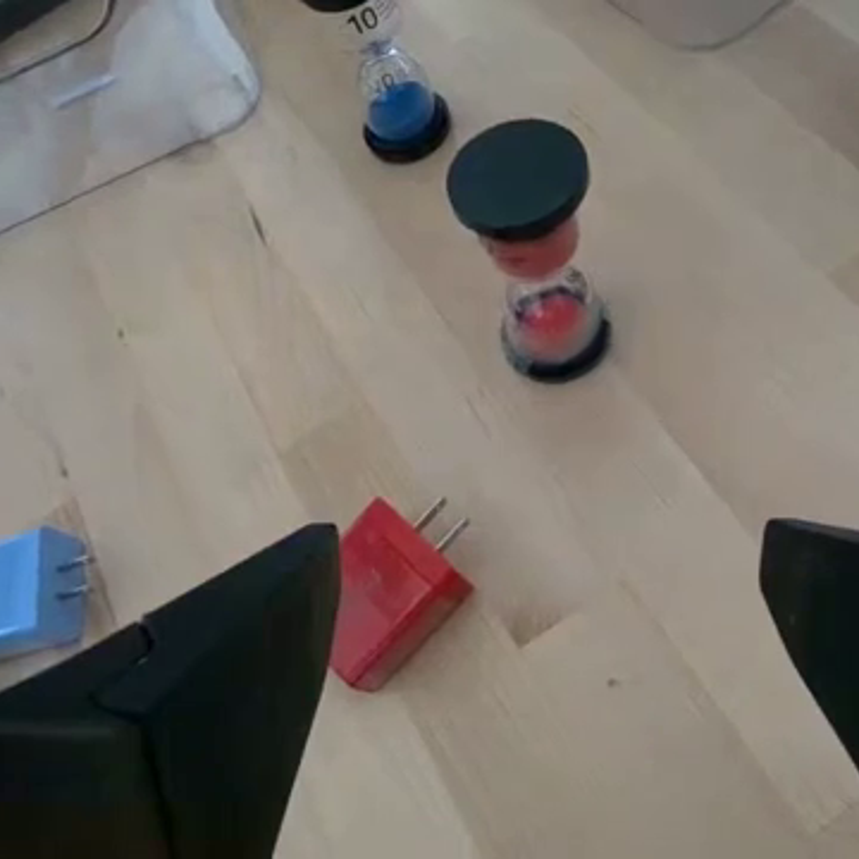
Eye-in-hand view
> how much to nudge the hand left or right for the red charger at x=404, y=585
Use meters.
left 0.041 meters
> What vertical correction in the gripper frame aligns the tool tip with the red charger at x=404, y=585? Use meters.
down 0.095 meters
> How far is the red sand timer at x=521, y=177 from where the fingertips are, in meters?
about 0.170 meters
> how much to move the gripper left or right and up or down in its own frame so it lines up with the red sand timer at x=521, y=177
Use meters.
left 0.001 meters, up 0.043 meters
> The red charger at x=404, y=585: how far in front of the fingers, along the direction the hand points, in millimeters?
about 144 millimeters
